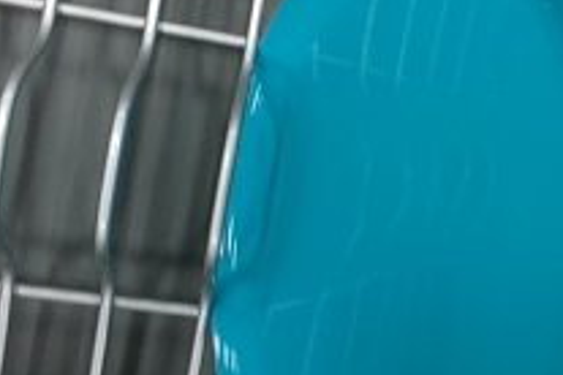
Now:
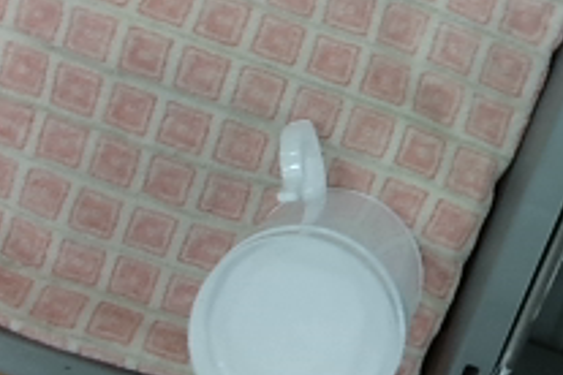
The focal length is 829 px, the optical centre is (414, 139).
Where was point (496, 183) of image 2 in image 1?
out of view
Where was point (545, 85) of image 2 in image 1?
out of view
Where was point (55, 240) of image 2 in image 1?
out of view
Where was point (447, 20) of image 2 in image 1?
out of view
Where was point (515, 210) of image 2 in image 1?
out of view
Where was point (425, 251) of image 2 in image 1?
out of view
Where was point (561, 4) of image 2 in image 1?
out of view
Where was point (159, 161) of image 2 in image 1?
out of view
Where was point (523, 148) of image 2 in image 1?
out of view
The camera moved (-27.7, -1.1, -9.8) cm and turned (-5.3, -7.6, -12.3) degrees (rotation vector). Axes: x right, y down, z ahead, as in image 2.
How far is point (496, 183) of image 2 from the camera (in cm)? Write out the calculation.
In image 1: out of view, so can't triangulate
Depth ~ 34.1 cm
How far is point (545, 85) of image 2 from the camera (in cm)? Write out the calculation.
In image 1: out of view, so can't triangulate
Depth ~ 32.7 cm
